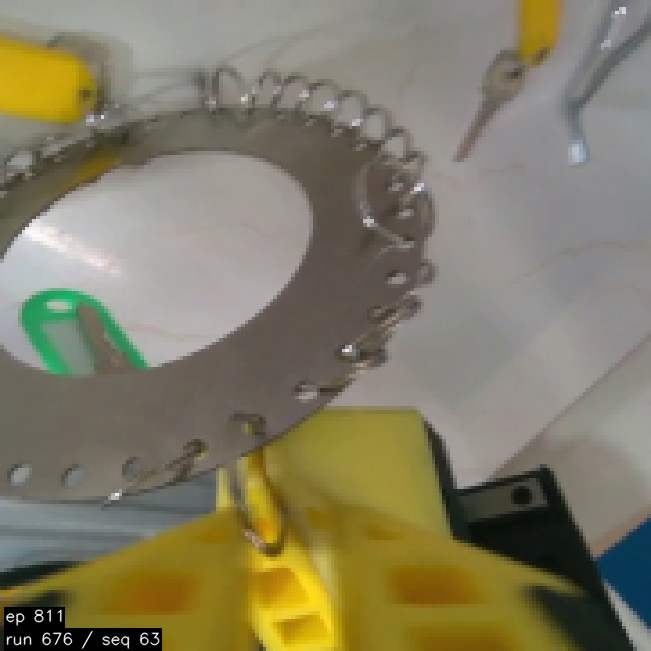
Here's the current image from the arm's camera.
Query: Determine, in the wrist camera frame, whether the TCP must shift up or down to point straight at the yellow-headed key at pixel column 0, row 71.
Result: up
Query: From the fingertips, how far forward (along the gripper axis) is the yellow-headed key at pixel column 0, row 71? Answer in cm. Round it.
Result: 10 centimetres
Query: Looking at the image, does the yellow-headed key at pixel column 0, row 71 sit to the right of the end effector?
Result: no
